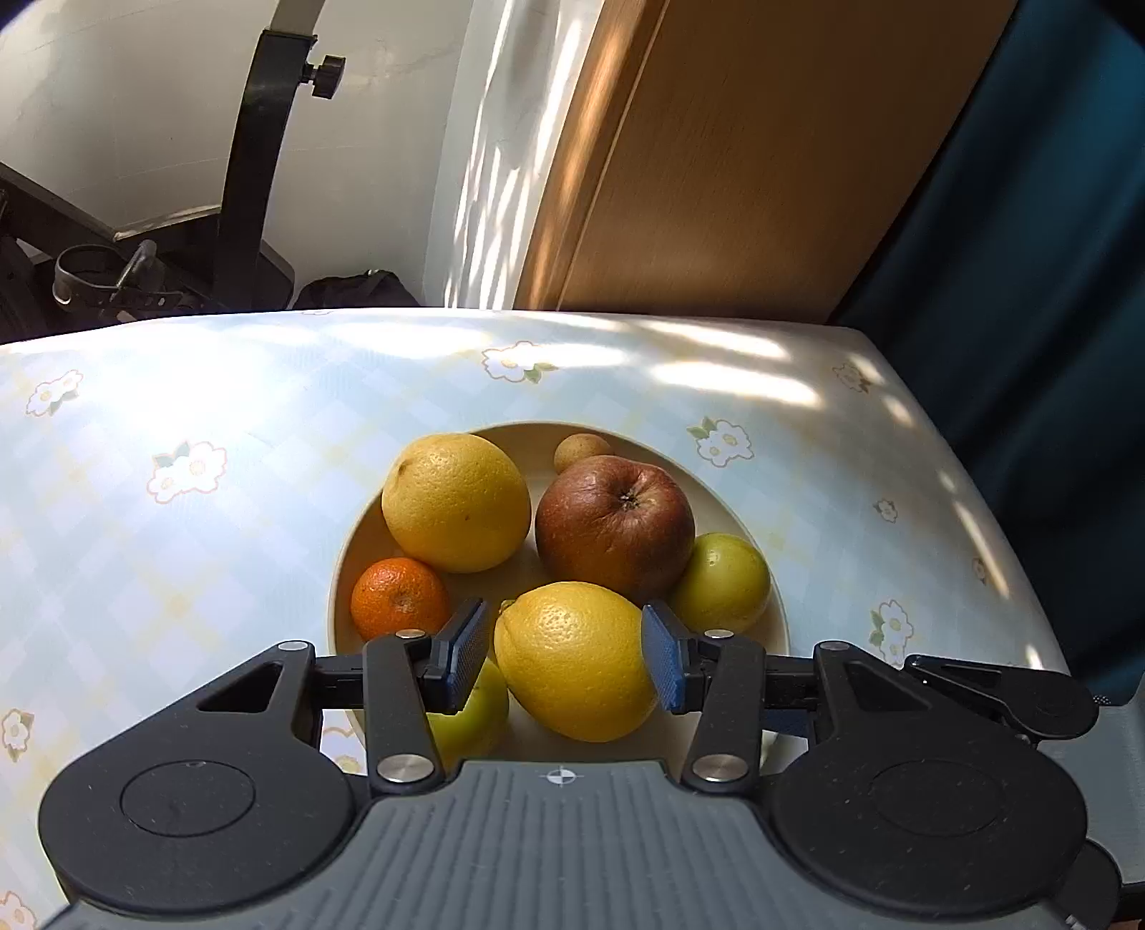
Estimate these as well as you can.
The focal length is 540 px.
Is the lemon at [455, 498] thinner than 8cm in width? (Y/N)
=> Y
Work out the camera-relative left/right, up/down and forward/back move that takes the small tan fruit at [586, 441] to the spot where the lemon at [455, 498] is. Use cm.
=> Left by 5.0cm / down by 2.6cm / back by 6.5cm
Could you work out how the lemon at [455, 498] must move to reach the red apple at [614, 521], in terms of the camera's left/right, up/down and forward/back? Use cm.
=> Right by 5.8cm / down by 0.8cm / forward by 0.9cm
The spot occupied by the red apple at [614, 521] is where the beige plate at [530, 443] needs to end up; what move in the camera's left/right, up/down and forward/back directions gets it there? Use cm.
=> Right by 3.5cm / down by 3.3cm / back by 5.6cm
